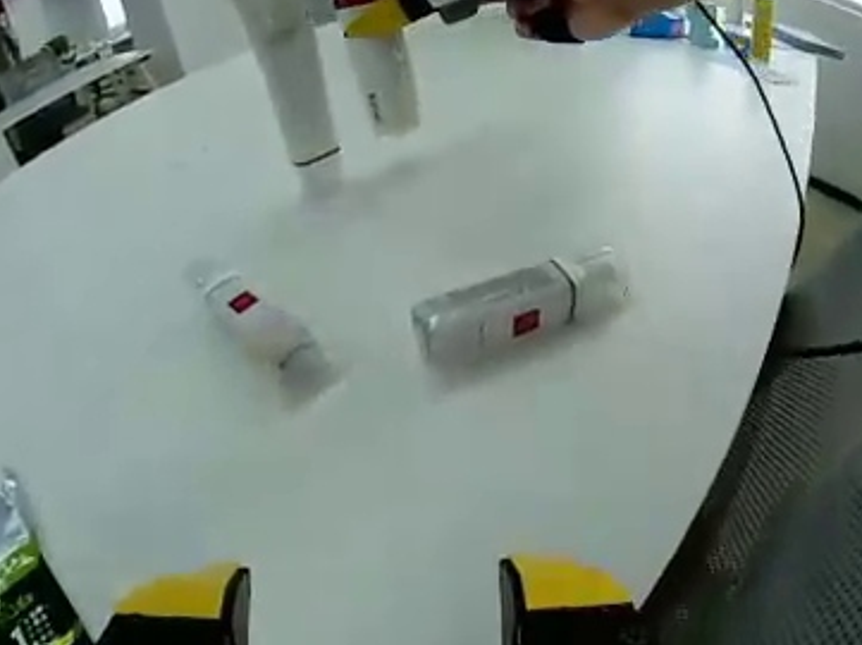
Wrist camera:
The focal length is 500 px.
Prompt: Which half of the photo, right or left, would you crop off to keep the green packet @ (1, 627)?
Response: right

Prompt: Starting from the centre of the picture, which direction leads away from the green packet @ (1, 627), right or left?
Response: right

